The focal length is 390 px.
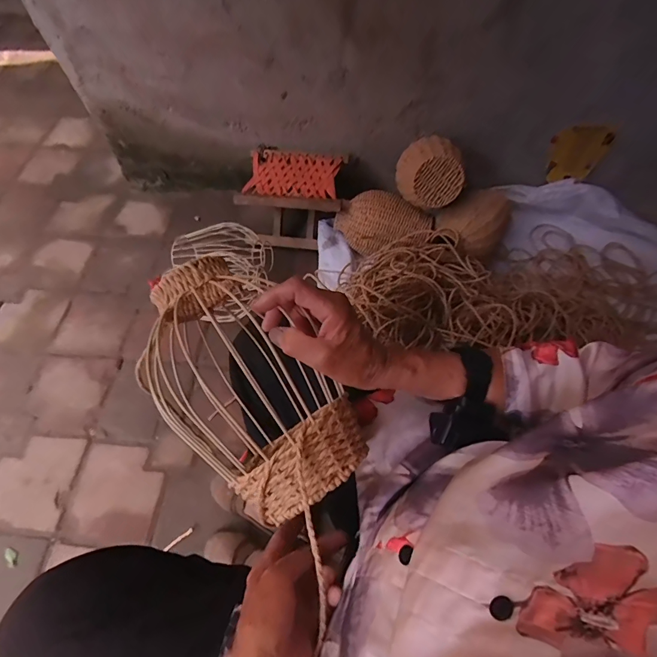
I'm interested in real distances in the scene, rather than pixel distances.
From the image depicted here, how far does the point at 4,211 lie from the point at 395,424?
61.26 inches

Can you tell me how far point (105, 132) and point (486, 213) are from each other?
1159 mm

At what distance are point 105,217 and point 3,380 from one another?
59.0 cm

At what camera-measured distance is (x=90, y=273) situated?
1.180 m

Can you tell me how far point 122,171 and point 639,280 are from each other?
5.476 ft

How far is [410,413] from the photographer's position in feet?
1.404

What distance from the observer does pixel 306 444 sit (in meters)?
0.328

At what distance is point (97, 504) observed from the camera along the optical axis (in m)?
0.832

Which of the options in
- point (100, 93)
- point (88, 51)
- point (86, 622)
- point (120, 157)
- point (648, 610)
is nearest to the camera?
point (648, 610)

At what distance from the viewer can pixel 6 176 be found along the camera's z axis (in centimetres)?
140.6

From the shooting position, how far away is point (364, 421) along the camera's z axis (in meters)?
0.430

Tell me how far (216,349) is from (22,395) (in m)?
0.799

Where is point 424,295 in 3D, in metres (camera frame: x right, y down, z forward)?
(0.222, -0.077, 0.901)

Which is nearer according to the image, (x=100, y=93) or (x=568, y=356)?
(x=568, y=356)

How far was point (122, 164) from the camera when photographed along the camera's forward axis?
4.253ft

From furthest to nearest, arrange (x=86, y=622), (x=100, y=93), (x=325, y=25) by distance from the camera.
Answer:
1. (x=100, y=93)
2. (x=325, y=25)
3. (x=86, y=622)

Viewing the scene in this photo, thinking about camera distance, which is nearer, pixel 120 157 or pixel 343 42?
pixel 343 42

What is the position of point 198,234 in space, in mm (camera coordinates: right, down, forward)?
(-342, -249, 1031)

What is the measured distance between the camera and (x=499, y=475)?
0.273m

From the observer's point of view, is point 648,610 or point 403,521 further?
point 403,521

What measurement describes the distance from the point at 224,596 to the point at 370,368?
28.1 centimetres

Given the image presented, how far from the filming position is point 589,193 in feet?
3.822

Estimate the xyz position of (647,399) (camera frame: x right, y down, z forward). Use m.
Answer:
(0.198, 0.044, 0.242)
